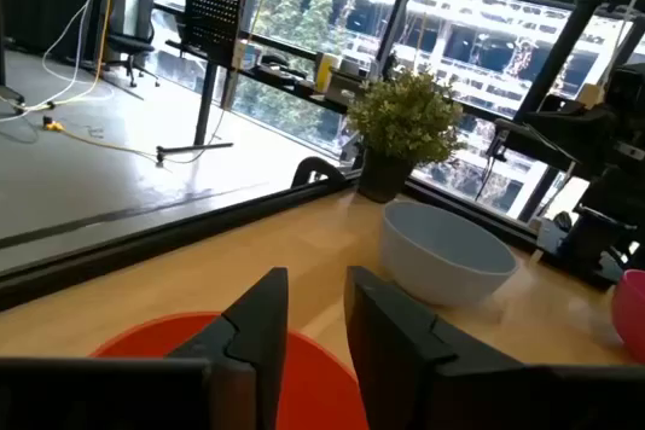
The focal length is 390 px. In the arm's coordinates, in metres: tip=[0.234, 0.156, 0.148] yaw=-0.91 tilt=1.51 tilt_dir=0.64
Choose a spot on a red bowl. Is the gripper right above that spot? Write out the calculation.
Red bowl: pixel (320, 401)
Where the gripper would land: below the picture
Offset right in the picture ≈ 0.043 m
Offset up in the picture ≈ 0.062 m
Picture right, in the arm's axes = (cos(yaw), sin(yaw)) = (cos(-0.91), sin(-0.91)) = (0.614, -0.790)
Picture up, in the arm's axes = (-sin(yaw), cos(yaw)) = (0.790, 0.614)
Move = offset right × picture right + offset up × picture up = 0.043 × (0.614, -0.790) + 0.062 × (0.790, 0.614) = (0.075, 0.004) m
Goal = tip + move = (0.234, 0.156) + (0.075, 0.004) = (0.309, 0.160) m
Distance to move = √(0.075² + 0.004²) = 0.075 m
Lined up (within 0.02 m)? 0.075 ≥ 0.02, so no
